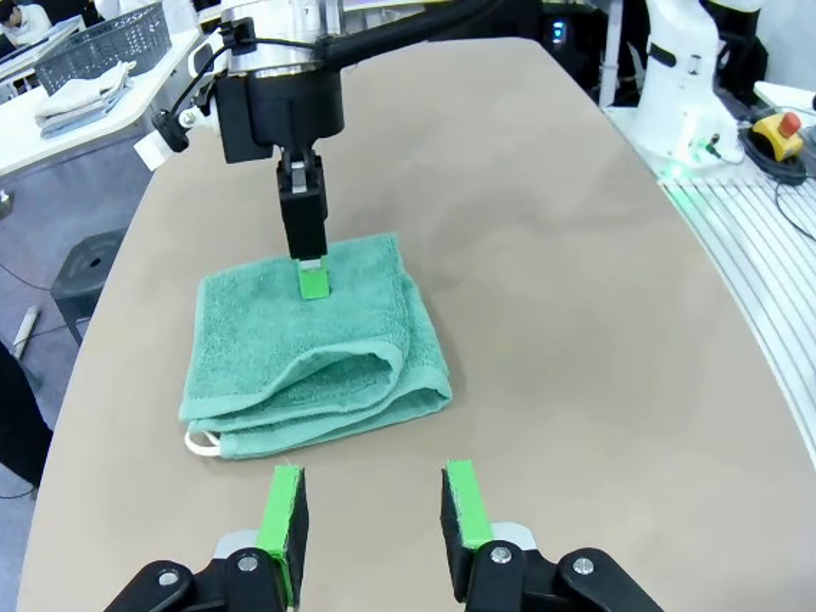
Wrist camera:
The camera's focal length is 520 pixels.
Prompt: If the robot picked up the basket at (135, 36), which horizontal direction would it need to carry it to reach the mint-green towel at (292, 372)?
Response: Right

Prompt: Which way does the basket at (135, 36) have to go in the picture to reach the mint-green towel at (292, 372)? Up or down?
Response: Down

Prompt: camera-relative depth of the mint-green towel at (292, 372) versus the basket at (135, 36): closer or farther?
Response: Closer

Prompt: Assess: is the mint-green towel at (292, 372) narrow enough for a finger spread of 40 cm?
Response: Yes

